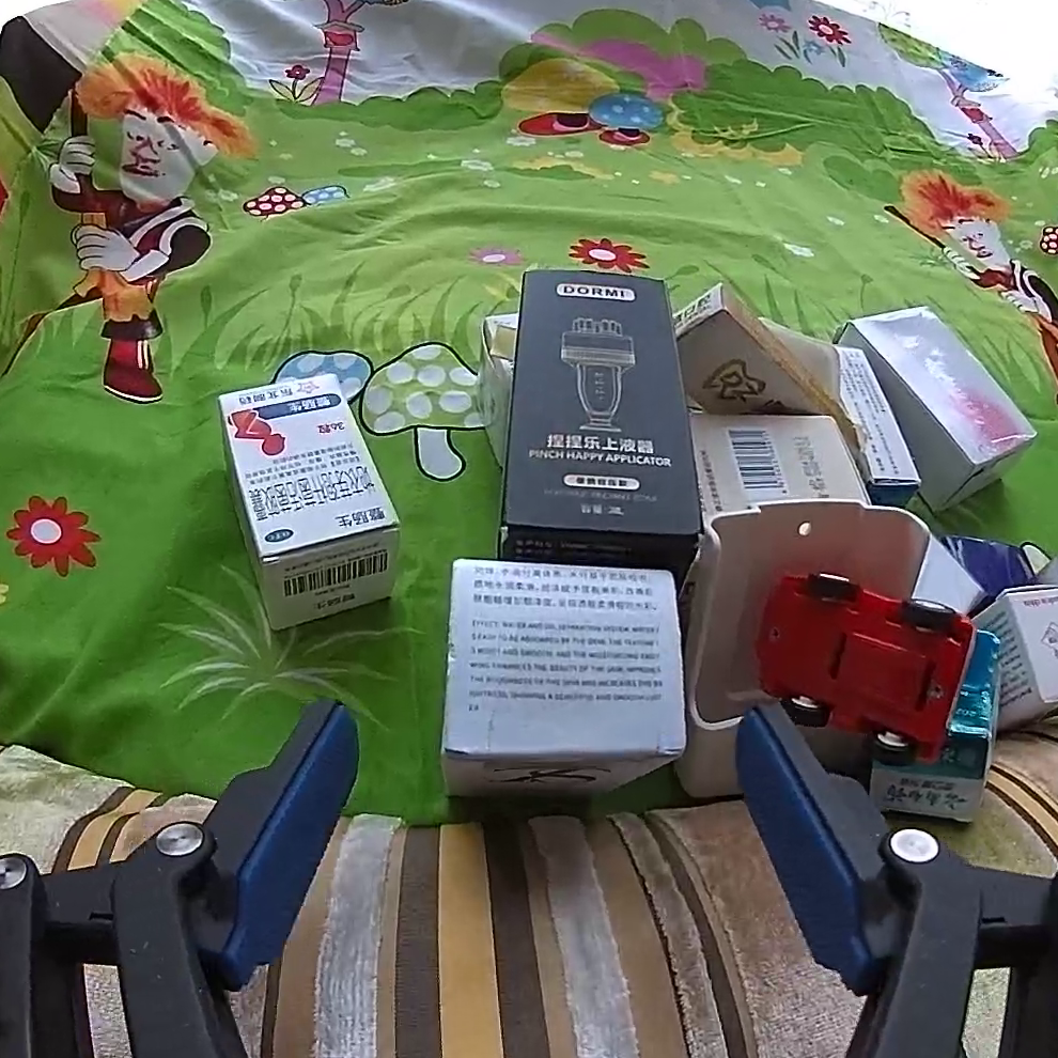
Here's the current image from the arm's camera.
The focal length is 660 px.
> Numbering the items starting from the image's left edge, which gets number 1, the barcode near (369, 563) or the red toy car near (850, 655)?
The barcode
> Is the x-value of the red toy car near (850, 655) larger than that of the barcode near (369, 563) in the image?
Yes
> Sweeping sideways from the photo's centre, which direction gets you to the edge without ever passing the white box near (315, 511), right or left?
Right
> Would turning the camera right reduce the error in centring the white box near (315, 511)?
No
